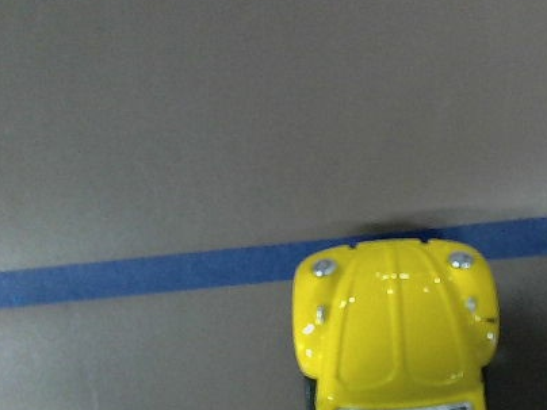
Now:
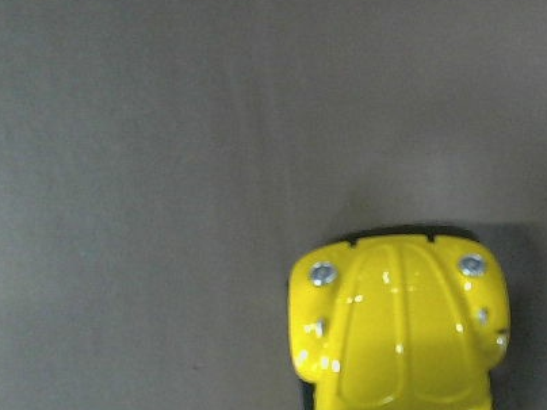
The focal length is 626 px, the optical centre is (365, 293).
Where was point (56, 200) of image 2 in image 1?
out of view
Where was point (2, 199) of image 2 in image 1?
out of view
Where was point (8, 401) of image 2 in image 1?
out of view
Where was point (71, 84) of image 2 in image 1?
out of view
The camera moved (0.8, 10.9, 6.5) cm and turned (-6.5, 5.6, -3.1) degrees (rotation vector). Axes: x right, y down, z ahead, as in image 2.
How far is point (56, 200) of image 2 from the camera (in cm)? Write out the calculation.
Same point in image 1: out of view, so can't triangulate
Depth by eye ≈ 13.9 cm
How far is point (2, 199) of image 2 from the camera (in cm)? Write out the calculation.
Same point in image 1: out of view, so can't triangulate
Depth by eye ≈ 13.9 cm
